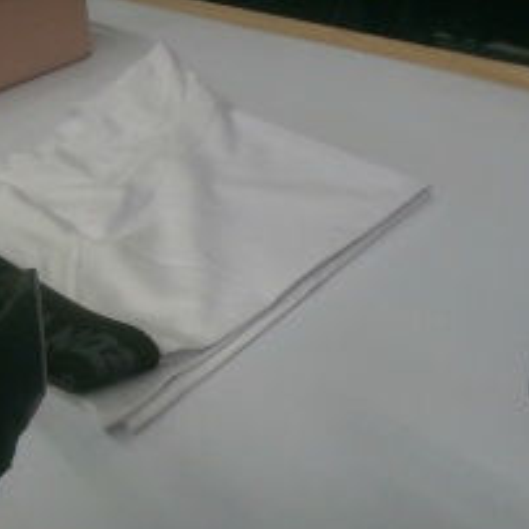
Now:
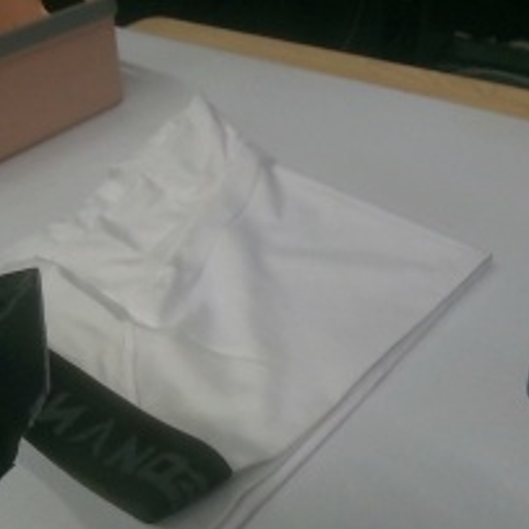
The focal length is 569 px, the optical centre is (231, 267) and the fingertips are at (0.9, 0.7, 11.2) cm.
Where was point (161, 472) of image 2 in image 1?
[90, 347]
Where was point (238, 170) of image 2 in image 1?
[195, 111]
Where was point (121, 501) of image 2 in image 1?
[50, 374]
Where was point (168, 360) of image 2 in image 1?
[110, 266]
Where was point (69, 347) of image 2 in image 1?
[14, 254]
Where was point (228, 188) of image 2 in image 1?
[184, 126]
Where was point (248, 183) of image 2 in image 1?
[204, 123]
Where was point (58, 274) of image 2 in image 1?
[10, 194]
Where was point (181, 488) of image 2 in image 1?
[107, 359]
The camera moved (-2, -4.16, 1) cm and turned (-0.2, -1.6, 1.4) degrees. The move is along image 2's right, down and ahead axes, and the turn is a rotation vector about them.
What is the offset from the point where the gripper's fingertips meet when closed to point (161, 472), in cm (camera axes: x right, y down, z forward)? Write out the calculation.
In image 1: (90, 347)
Lens distortion: small
Corrected for the turn = (90, 347) rotated by (0.2, 1.6, -1.4) degrees = (109, 348)
Shift in y = 348 - 472 = -124 px
Pixels from centre = 348 - 267 = 81 px
Depth = (focal length · move down - pixels from centre · move ahead) / shift = (569 · (-4.16) - 81 · 1) / (-124) = (-2367.04 - 81) / (-124) = -2448.04 / (-124) = 19.7 cm
Right of the camera = (x - centre x) · depth / focal length = (161 - 231) · 19.7 / 569 = -2.4 cm
Down from the camera = (y - centre y) · depth / focal length = (472 - 267) · 19.7 / 569 = 7.1 cm
Offset = (right, down, depth) - fingertips = (-2.4, 7.1, 19.7) - (0.9, 0.7, 11.2) = (-3.3, 6.4, 8.5) cm
Between the fingers? no
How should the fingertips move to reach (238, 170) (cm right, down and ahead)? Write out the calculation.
In image 1: (195, 111)
Lens distortion: small
Corrected for the turn = (195, 111) rotated by (0.2, 1.6, -1.4) degrees = (207, 110)
Shift in y = 110 - 170 = -60 px
Pixels from centre = 110 - 267 = -157 px
Depth = (focal length · move down - pixels from centre · move ahead) / shift = (569 · (-4.16) - (-157) · 1) / (-60) = (-2367.04 - (-157)) / (-60) = -2210.04 / (-60) = 36.8 cm
Right of the camera = (x - centre x) · depth / focal length = (238 - 231) · 36.8 / 569 = 0.5 cm
Down from the camera = (y - centre y) · depth / focal length = (170 - 267) · 36.8 / 569 = -6.3 cm
Offset = (right, down, depth) - fingertips = (0.5, -6.3, 36.8) - (0.9, 0.7, 11.2) = (-0.4, -7.0, 25.6) cm
Between the fingers? no
